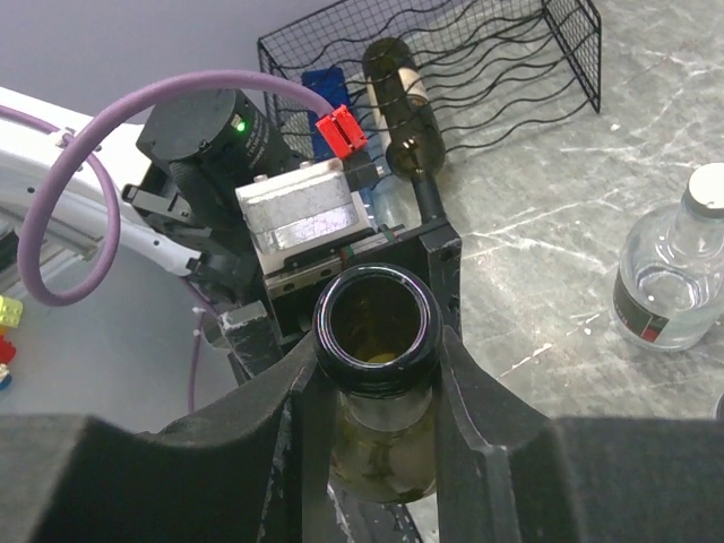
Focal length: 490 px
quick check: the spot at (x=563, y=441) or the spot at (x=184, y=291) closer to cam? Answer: The spot at (x=563, y=441)
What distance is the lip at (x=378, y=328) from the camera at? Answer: 12.6 centimeters
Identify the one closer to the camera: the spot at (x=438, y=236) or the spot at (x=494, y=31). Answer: The spot at (x=438, y=236)
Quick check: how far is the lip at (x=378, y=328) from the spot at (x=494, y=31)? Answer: 70.2 centimeters
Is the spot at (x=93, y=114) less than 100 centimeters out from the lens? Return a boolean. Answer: True
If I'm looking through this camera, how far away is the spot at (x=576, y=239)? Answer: 53.7 centimeters
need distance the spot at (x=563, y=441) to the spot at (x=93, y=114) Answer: 80.0 centimeters
